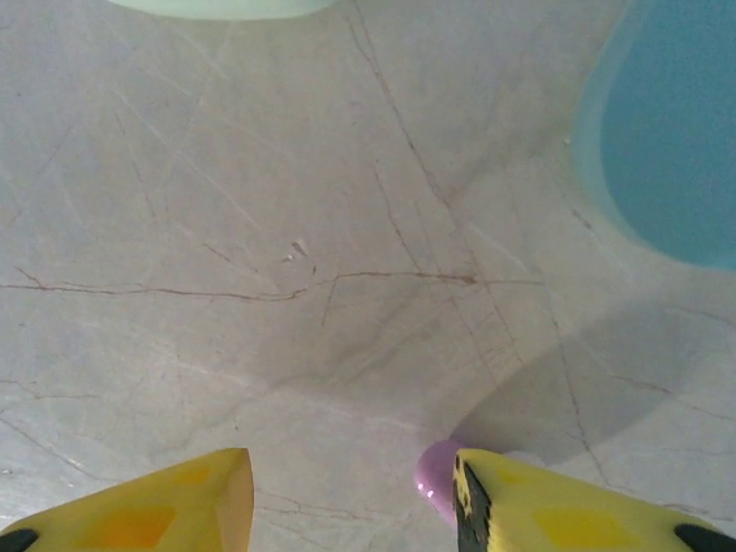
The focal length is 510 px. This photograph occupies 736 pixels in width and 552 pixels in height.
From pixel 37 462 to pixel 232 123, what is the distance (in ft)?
0.335

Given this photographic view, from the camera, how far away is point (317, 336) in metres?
0.109

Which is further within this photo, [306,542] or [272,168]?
[306,542]

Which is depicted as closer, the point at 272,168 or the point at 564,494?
the point at 564,494

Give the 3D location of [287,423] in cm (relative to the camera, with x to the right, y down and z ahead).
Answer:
(-1.8, 3.4, 11.5)

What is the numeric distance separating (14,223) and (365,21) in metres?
0.088

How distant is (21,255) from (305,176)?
7.0 centimetres

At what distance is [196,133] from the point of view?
10.1 centimetres

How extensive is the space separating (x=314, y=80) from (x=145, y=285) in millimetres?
57

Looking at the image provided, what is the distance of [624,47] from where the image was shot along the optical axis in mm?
90

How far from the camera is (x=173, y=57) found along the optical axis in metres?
0.098

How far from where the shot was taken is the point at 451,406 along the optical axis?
11.0 cm

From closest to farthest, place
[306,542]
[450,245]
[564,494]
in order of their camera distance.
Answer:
[564,494] < [450,245] < [306,542]

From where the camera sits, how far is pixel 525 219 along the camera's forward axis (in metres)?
0.098

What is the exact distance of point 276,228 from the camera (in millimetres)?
104

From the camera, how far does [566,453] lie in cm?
10.9

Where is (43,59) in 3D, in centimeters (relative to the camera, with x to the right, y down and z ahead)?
(-6.6, -4.4, 10.1)

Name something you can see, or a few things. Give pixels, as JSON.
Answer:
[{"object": "light blue case", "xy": [696, 125]}]
